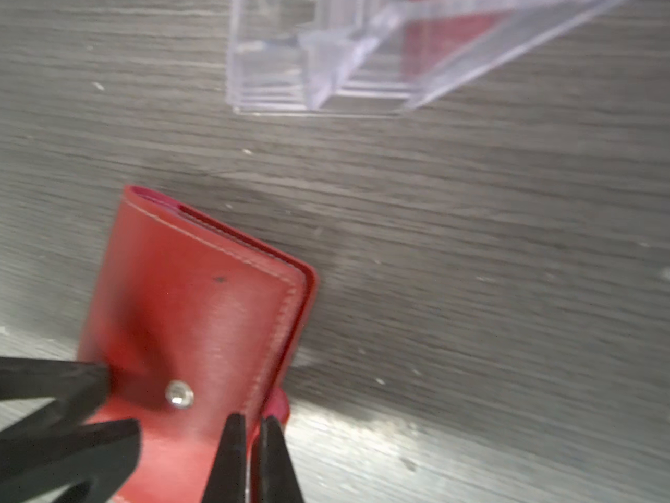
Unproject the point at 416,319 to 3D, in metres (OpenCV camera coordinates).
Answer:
(0.024, 0.020, 0.122)

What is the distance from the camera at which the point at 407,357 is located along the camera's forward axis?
0.123m

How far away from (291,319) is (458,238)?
0.057 metres

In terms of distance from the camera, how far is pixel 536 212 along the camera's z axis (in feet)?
0.382

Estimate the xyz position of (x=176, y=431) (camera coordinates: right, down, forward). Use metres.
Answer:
(-0.051, 0.054, 0.107)

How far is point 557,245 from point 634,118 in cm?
3.6

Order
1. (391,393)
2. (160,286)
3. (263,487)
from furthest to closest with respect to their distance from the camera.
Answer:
(391,393)
(160,286)
(263,487)

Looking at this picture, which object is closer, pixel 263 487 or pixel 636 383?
pixel 263 487

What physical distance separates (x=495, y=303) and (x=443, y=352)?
0.068ft

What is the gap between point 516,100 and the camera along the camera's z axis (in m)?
0.113

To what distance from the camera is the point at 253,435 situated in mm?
102

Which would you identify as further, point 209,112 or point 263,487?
point 209,112

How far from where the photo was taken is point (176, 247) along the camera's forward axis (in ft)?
0.329

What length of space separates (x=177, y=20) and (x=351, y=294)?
0.112m

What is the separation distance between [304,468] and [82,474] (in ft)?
0.246

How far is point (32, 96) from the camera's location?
4.77 inches

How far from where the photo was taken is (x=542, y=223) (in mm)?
117

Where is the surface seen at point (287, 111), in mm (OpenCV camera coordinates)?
(-17, -45, 117)

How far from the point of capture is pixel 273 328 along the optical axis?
0.329 ft

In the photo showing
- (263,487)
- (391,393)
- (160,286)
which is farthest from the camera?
(391,393)

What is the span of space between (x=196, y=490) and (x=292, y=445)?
3.6cm

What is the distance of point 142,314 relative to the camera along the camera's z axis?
0.104 meters

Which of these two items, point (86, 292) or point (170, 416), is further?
point (86, 292)
